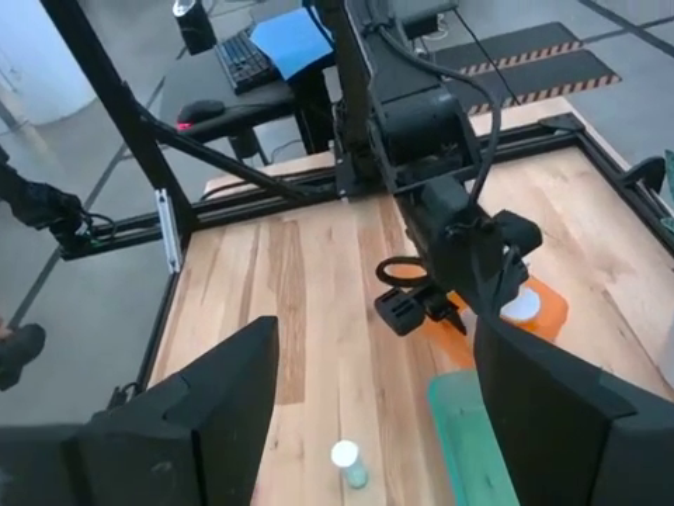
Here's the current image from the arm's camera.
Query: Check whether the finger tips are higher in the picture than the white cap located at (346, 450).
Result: yes
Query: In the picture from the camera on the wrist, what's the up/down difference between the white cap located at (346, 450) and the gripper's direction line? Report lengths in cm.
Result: down by 27.5 centimeters
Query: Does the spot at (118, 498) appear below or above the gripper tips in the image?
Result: below
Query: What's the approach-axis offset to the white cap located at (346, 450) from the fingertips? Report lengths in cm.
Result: about 24.8 centimeters
